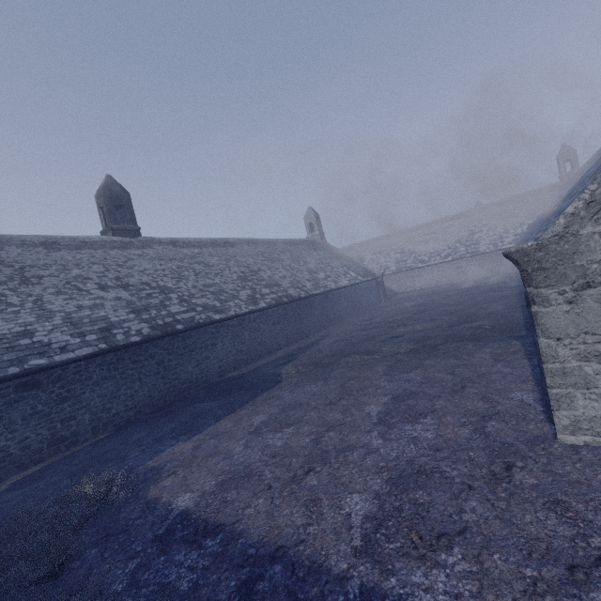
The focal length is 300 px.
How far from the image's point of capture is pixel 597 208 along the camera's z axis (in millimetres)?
4289

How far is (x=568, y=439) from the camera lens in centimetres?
489

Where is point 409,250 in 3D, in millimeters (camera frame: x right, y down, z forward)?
(15700, -7210, 43125)

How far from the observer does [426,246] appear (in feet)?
137

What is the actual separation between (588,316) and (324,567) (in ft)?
16.8

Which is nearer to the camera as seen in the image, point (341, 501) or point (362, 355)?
point (341, 501)

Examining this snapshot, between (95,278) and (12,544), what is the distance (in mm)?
12036

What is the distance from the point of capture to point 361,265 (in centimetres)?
3512

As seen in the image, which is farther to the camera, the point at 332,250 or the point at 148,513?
the point at 332,250

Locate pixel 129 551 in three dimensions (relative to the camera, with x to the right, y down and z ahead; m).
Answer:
(-2.70, 3.96, 4.74)

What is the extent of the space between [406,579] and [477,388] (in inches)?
214

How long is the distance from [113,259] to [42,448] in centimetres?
1011

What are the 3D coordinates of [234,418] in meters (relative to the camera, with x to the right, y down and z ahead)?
(-2.05, 3.65, 9.31)

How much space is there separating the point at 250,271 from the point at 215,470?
1640 centimetres

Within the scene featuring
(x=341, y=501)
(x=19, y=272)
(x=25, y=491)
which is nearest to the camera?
(x=341, y=501)

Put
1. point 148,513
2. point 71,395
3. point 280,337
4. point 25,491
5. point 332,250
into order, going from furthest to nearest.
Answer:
point 332,250, point 280,337, point 71,395, point 25,491, point 148,513

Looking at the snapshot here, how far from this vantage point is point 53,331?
424 inches

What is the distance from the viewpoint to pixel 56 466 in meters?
8.75

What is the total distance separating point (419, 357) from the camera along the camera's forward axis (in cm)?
1116

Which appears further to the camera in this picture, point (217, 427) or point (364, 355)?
point (364, 355)

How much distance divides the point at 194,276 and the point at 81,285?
5.96m

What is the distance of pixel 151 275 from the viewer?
54.1ft

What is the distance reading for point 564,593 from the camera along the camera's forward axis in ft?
9.52
